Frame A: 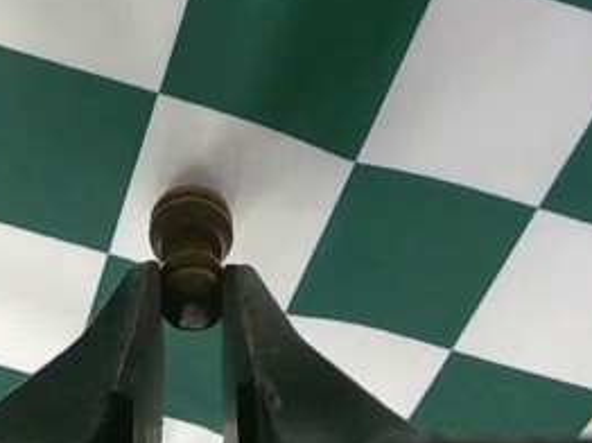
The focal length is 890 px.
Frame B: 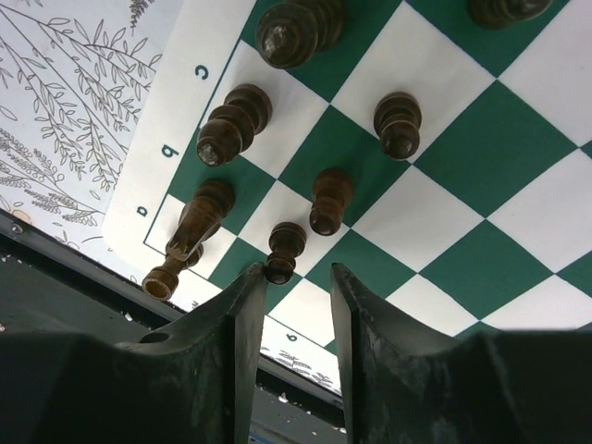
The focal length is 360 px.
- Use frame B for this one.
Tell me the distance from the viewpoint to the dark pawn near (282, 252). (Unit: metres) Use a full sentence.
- Seen from the camera, the dark pawn near (282, 252) lies at a depth of 0.150 meters.
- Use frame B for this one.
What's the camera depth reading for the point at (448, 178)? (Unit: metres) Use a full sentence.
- The point at (448, 178) has a depth from the camera of 0.132 meters.
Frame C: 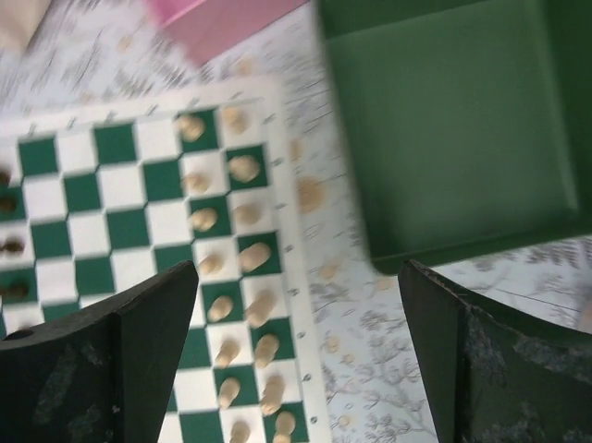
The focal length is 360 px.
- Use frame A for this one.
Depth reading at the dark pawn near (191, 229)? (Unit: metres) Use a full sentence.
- The distance between the lens and the dark pawn near (191, 229) is 0.153 meters.
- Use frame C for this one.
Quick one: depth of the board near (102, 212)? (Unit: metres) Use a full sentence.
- The camera sees the board near (102, 212) at a depth of 0.317 meters.
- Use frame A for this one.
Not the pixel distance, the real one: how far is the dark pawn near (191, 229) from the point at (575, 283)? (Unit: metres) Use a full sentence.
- A straight line from the dark pawn near (191, 229) to the point at (575, 283) would be 0.079 meters long.
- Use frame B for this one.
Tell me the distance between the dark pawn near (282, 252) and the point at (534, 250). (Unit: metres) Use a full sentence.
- The direct distance between the dark pawn near (282, 252) and the point at (534, 250) works out to 0.100 meters.
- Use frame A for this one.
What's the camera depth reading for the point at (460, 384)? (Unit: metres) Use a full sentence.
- The camera depth at the point at (460, 384) is 0.196 meters.
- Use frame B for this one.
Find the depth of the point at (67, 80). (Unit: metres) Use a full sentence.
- The distance from the camera to the point at (67, 80) is 0.141 meters.
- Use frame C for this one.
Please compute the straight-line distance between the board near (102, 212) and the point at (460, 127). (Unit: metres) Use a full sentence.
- The point at (460, 127) lies at a distance from the board near (102, 212) of about 0.314 meters.
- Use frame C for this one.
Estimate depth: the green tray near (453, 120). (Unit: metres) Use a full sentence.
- The green tray near (453, 120) appears at a camera distance of 0.295 meters.
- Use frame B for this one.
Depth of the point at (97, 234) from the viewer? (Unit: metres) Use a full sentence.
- The point at (97, 234) sits 0.186 meters from the camera.
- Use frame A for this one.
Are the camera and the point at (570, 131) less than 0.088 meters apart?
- No
